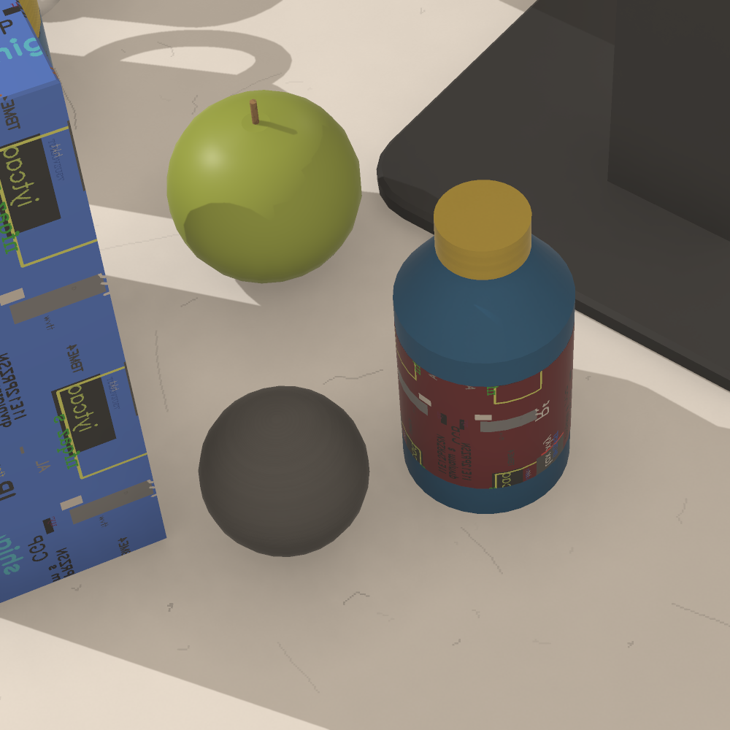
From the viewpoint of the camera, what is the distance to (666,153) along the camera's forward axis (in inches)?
29.44

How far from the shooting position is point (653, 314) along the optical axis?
73.8 centimetres

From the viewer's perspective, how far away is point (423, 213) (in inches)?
30.57

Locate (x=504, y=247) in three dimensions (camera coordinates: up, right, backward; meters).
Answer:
(0.036, 0.042, -0.617)

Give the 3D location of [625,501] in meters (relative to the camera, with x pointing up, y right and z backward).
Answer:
(-0.047, 0.089, -0.700)

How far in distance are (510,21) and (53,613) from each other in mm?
328

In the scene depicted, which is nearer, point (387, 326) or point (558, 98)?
point (387, 326)

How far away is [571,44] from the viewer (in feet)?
2.72

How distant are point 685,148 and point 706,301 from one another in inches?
2.20

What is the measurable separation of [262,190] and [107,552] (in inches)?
5.44

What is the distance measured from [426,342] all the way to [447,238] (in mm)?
38

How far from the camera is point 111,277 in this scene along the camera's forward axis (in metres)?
0.78

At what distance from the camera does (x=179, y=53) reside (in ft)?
2.80

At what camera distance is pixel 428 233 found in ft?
2.57

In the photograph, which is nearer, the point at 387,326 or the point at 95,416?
the point at 95,416

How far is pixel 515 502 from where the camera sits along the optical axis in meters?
0.70

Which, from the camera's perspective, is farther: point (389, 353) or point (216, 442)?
point (389, 353)
